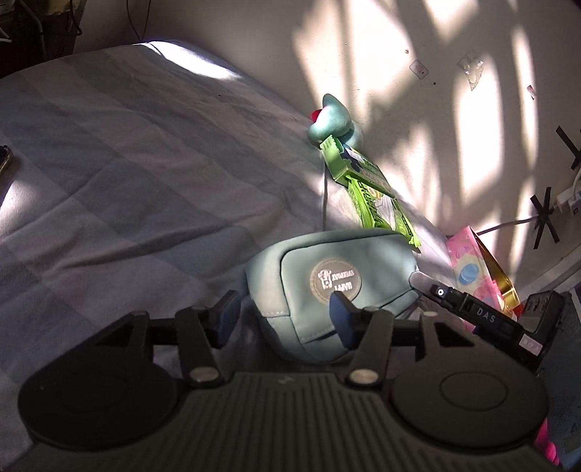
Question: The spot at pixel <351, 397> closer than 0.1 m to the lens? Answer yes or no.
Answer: yes

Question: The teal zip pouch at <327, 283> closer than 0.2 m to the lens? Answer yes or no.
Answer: yes

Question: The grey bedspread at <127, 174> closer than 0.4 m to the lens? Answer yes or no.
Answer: yes

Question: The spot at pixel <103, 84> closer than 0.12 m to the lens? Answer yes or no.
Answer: no

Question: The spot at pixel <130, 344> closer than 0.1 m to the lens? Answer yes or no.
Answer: yes

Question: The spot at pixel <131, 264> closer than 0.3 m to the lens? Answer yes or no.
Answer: yes

